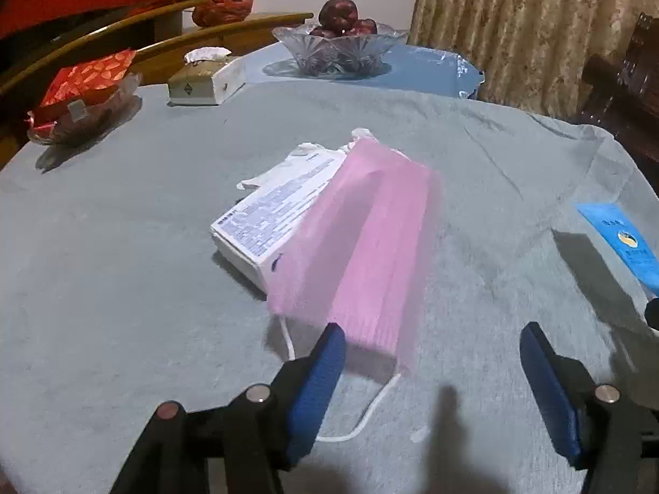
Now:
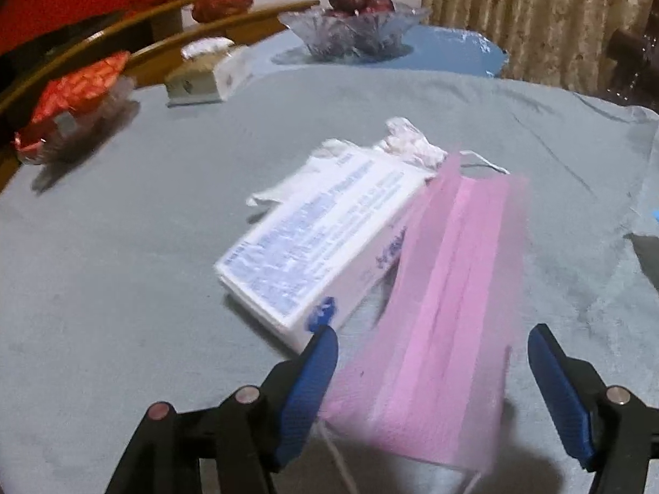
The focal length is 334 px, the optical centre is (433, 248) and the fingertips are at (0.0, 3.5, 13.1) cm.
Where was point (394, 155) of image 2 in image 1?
[351, 156]
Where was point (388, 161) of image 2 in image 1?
[346, 159]
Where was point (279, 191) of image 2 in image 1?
[260, 179]
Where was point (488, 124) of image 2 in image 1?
[440, 137]
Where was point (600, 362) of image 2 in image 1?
[500, 322]
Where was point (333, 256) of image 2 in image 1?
[295, 220]
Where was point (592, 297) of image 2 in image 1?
[499, 271]
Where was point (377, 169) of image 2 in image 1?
[336, 165]
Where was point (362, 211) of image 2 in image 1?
[320, 193]
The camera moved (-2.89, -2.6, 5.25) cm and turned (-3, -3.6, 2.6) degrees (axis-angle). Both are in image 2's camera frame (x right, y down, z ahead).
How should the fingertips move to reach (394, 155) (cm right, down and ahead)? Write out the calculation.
In image 1: (351, 156)
Lens distortion: too large to triangulate
Depth by eye ≈ 20.8 cm
Right of the camera ≈ -2.6 cm
Down from the camera ≈ -6.0 cm
Offset = (right, down, depth) − fingertips = (-2.6, -6.0, 20.8) − (0.0, 3.5, 13.1) = (-2.6, -9.5, 7.7) cm
Is that point where the fingertips would close? no
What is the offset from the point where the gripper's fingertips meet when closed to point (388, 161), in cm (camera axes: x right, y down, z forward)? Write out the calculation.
In image 1: (346, 159)
Lens distortion: too large to triangulate
Depth by eye ≈ 17.9 cm
Right of the camera ≈ -2.5 cm
Down from the camera ≈ -4.8 cm
Offset = (right, down, depth) − fingertips = (-2.5, -4.8, 17.9) − (0.0, 3.5, 13.1) = (-2.5, -8.3, 4.8) cm
Is that point where the fingertips would close? no
